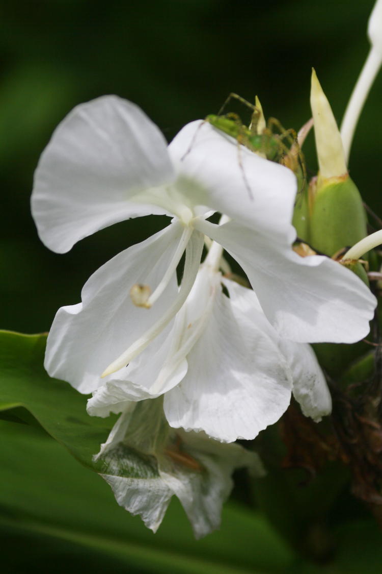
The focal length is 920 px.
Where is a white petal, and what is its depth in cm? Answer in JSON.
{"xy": [299, 288], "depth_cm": 25.0}
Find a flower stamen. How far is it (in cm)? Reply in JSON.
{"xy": [171, 311], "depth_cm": 26.7}
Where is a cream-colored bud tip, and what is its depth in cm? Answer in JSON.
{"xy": [326, 133], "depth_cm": 29.2}
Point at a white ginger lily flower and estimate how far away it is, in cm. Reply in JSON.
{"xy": [255, 234], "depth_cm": 24.5}
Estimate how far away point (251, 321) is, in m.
0.282
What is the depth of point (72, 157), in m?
0.231
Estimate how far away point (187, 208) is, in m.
0.263
